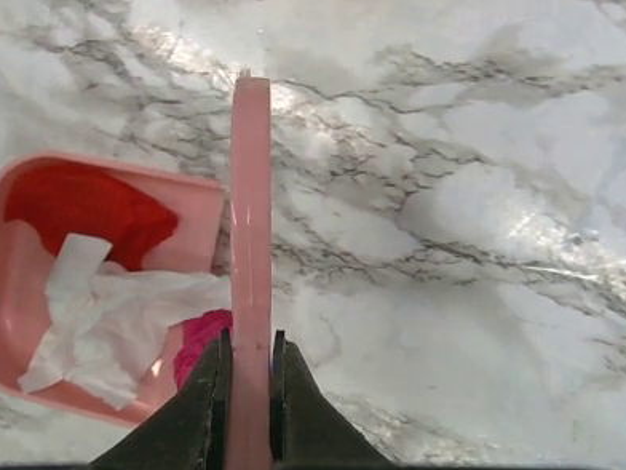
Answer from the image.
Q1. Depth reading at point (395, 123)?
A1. About 34.1 centimetres.

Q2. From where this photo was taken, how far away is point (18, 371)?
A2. About 35.6 centimetres.

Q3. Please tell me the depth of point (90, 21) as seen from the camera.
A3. About 37.5 centimetres.

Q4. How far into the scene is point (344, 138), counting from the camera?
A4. About 34.7 centimetres.

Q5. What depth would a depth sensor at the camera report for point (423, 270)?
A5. About 34.0 centimetres.

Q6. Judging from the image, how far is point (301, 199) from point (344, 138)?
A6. About 4.1 centimetres.

